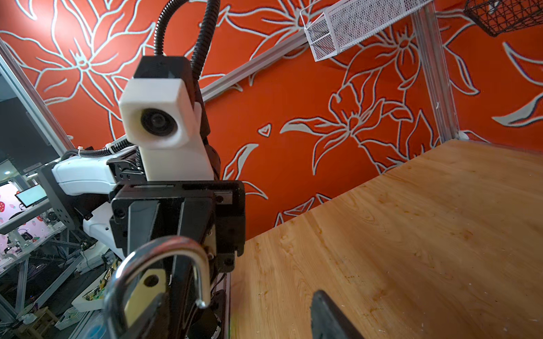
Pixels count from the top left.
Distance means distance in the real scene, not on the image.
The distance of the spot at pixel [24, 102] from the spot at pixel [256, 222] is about 74.9 centimetres.
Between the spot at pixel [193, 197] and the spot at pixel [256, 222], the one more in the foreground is the spot at pixel [193, 197].
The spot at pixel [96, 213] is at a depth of 39.0 centimetres.
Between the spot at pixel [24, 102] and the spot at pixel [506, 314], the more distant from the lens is the spot at pixel [24, 102].
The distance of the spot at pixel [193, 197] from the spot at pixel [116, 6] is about 66.4 centimetres.
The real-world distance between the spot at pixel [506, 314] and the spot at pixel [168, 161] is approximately 44.1 centimetres.
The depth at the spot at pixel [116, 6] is 54.5 centimetres.
